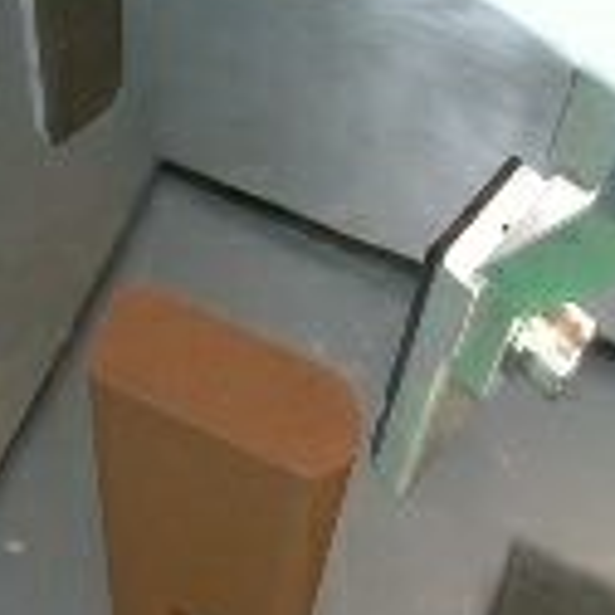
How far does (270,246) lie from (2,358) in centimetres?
15.1

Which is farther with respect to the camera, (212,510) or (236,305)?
(236,305)

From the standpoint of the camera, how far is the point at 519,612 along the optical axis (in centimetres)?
29.9

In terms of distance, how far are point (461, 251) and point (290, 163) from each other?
0.309m

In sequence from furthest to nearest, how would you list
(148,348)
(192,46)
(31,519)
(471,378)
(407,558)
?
(192,46), (407,558), (31,519), (148,348), (471,378)

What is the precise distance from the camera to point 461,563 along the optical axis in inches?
13.13

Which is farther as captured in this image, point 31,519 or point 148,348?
point 31,519

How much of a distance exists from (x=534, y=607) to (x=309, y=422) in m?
0.165

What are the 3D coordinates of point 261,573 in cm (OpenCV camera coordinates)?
(-1.2, 5.1, 19.4)

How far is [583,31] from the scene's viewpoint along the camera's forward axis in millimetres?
78

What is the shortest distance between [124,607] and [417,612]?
13.4 cm

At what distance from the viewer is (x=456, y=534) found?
340 millimetres

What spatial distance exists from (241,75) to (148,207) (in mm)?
72

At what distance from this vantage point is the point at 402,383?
0.125 meters

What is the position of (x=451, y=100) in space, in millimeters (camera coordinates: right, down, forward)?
(69, -76, 403)

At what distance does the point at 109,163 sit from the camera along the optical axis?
1.283 ft

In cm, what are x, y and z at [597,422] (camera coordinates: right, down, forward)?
(13.4, 4.2, 38.3)

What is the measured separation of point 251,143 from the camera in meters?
0.415

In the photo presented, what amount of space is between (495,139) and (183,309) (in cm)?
25.6

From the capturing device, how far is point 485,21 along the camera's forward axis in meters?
0.402

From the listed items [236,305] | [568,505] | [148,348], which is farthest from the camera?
[236,305]

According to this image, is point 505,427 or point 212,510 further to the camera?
point 505,427

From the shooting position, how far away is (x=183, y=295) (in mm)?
386
